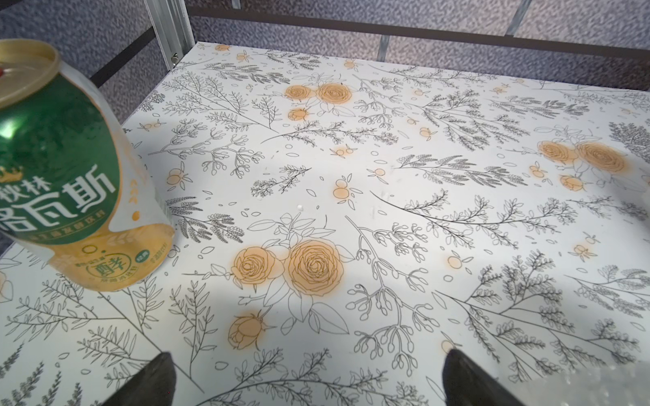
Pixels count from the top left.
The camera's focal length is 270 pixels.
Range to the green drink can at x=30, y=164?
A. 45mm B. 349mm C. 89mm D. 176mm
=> C
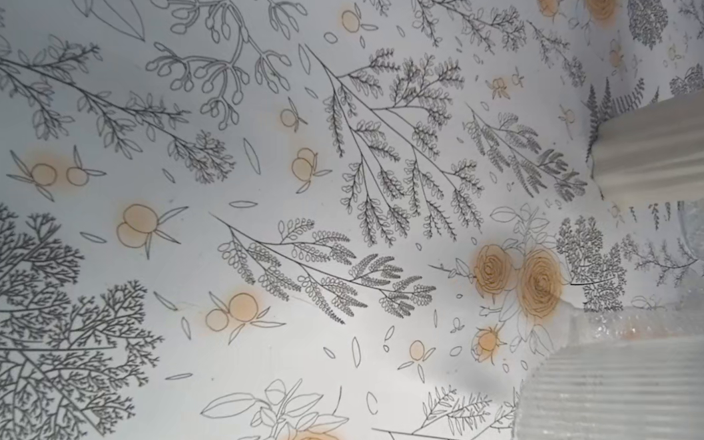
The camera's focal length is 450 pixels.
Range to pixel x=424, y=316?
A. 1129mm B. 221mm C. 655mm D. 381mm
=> B
